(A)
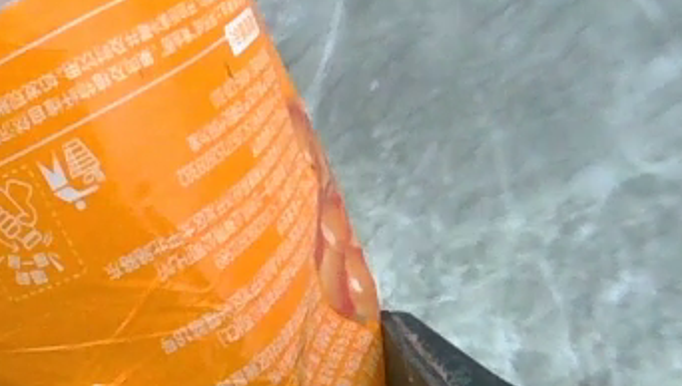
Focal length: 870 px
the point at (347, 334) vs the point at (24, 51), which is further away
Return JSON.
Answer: {"estimate": "point at (347, 334)"}
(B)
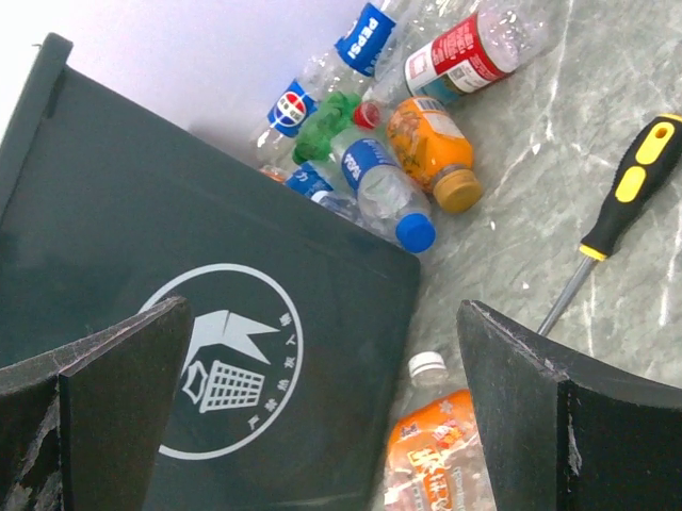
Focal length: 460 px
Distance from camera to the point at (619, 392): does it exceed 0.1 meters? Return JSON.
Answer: {"estimate": false}
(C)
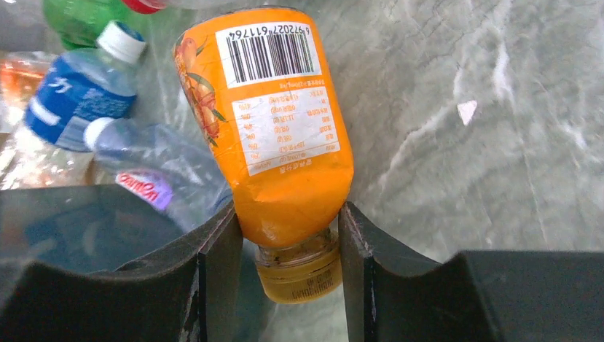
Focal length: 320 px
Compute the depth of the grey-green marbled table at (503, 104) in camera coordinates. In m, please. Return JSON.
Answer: {"estimate_m": 0.122}
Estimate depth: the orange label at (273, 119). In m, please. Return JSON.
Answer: {"estimate_m": 0.112}
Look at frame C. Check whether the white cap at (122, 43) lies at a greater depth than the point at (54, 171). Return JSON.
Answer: {"estimate": false}
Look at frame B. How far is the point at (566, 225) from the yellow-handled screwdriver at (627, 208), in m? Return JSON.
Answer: {"estimate_m": 0.054}
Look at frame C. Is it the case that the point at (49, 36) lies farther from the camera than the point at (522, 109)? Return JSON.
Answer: {"estimate": true}
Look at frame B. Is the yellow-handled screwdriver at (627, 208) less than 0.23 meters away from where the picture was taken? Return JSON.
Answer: {"estimate": false}
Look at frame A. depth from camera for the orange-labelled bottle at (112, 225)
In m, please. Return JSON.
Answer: {"estimate_m": 0.097}
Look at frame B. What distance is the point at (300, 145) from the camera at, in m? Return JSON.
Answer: {"estimate_m": 0.633}
